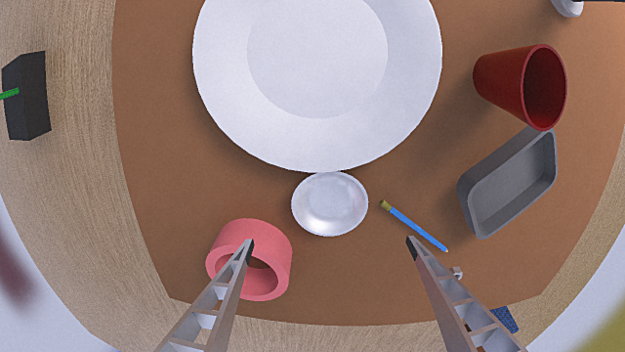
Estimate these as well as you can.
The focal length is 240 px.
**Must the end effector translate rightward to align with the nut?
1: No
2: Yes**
2

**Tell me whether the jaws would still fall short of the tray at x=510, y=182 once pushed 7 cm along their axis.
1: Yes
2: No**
1

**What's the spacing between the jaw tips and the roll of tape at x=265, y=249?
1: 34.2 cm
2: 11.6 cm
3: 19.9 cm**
2

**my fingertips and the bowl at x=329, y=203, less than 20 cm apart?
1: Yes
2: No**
1

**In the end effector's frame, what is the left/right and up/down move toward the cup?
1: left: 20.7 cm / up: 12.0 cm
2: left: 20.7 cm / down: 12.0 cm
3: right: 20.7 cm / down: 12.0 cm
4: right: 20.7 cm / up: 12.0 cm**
4

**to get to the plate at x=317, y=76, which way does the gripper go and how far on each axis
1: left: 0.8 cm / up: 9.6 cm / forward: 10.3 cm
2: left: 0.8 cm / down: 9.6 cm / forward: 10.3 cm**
1

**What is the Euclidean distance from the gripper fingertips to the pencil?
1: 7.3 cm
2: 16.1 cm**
2

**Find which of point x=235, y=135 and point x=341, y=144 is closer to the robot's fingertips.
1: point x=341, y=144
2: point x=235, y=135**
1

